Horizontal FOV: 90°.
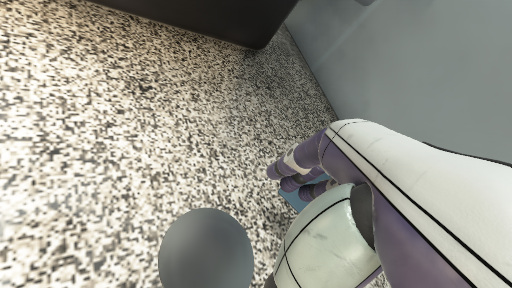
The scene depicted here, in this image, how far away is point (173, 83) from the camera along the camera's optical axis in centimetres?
28.3

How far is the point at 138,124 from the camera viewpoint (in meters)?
0.231

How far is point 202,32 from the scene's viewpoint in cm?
34.4

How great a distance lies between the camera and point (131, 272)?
170 millimetres

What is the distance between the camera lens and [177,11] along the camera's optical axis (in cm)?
30.5

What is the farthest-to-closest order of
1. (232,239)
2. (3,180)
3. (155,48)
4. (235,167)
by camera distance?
(155,48) → (235,167) → (232,239) → (3,180)

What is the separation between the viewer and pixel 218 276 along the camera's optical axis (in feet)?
0.644

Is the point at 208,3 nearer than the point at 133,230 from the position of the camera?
No

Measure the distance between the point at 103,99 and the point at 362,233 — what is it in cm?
23.4

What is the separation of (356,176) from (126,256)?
0.534ft

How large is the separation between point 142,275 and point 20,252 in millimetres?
69

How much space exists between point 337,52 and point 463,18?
178 mm

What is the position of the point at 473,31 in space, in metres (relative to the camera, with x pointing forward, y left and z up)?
(0.310, -0.264, 0.137)

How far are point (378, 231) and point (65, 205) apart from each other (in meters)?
0.190

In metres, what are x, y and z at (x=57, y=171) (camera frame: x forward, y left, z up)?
(0.177, 0.138, -0.019)

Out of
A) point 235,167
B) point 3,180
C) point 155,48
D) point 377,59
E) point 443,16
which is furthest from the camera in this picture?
point 377,59

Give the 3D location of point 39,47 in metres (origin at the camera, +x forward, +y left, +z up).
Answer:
(0.218, 0.185, 0.083)

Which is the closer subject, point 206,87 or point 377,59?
point 206,87

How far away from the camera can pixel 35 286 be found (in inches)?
5.59

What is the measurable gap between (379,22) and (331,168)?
387 millimetres

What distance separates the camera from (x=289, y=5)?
0.352m

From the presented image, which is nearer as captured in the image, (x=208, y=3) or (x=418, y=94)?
(x=208, y=3)

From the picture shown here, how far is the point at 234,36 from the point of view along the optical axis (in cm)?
36.6
